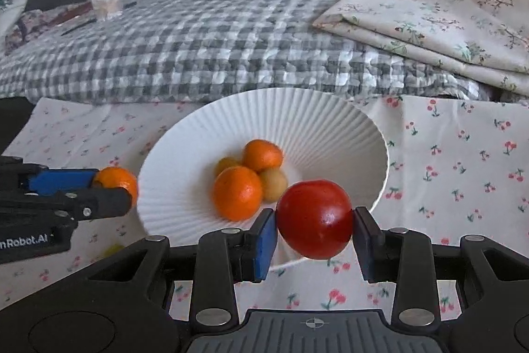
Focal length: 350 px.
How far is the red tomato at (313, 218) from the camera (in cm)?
13.9
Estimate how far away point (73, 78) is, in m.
0.455
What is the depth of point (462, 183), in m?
0.285
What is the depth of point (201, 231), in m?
0.247
